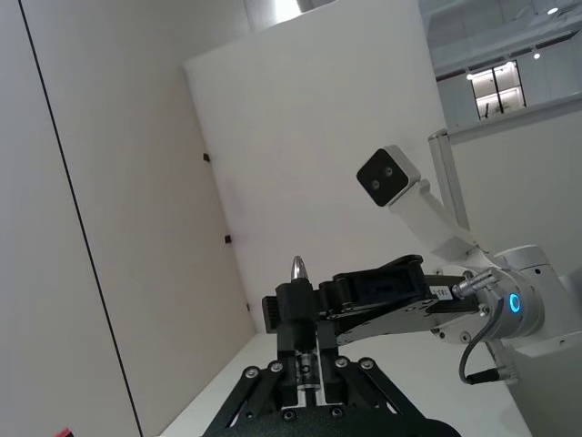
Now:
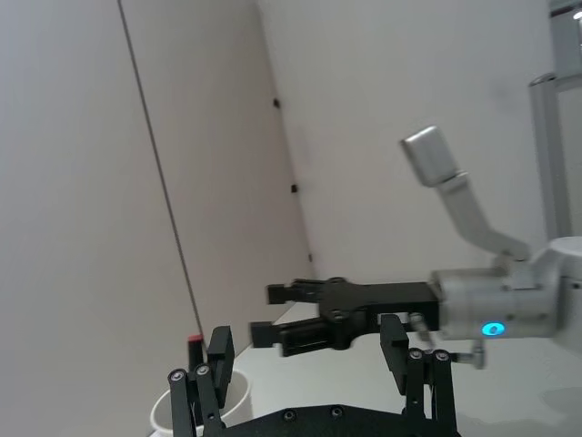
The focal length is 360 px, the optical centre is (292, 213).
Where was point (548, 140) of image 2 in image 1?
[449, 185]
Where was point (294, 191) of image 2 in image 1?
[228, 242]
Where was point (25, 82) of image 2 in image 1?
out of view
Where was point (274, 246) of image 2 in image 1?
[209, 298]
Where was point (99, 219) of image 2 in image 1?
[11, 287]
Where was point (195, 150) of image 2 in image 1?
[122, 207]
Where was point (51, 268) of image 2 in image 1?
out of view
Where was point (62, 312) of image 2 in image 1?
out of view
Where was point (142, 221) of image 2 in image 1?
[62, 285]
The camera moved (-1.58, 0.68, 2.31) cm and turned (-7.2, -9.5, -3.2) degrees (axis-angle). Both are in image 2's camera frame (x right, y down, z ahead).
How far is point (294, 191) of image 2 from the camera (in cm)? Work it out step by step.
In image 1: (228, 242)
Lens distortion: small
Corrected for the turn = (228, 242) rotated by (7.2, 9.5, 3.2) degrees = (288, 195)
Disparity in x = 288 − 294 = -6 px, too small to triangulate
Depth ≈ 87.8 cm
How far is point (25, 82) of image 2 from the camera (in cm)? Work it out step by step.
In image 1: out of view, so can't triangulate
Depth ≈ 37.9 cm
